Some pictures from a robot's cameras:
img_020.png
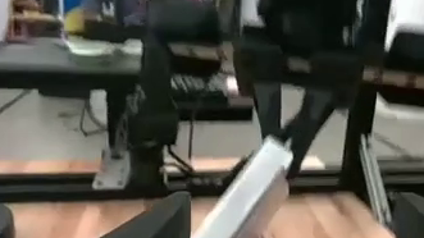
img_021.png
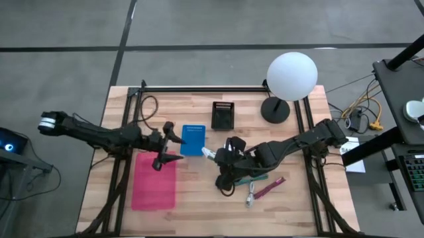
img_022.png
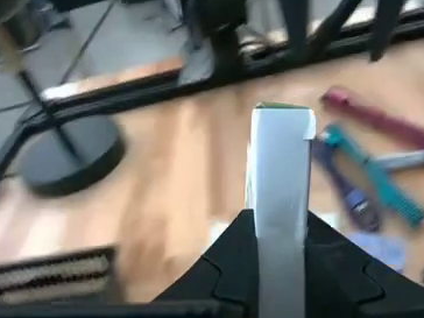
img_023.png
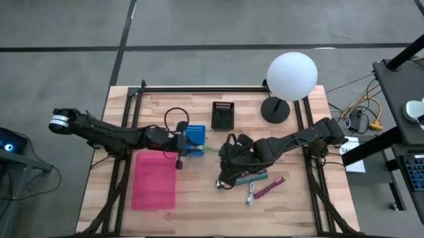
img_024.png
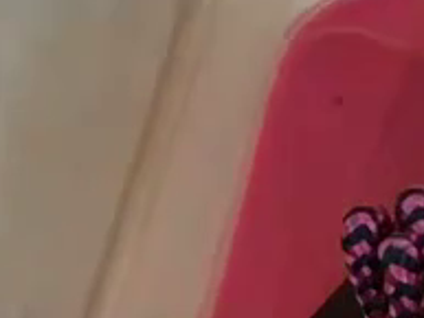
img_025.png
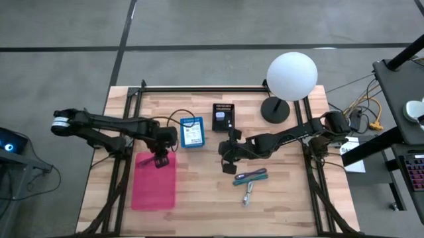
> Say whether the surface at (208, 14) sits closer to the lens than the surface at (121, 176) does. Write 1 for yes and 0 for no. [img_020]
1
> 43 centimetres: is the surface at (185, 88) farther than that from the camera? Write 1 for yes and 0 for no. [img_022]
1
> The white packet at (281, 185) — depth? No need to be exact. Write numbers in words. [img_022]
eight centimetres
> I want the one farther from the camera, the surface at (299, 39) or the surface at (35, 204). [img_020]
the surface at (35, 204)
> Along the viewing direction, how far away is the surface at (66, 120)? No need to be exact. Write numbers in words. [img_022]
sixty-six centimetres
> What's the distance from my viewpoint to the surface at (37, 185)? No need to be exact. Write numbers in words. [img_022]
fifty-one centimetres
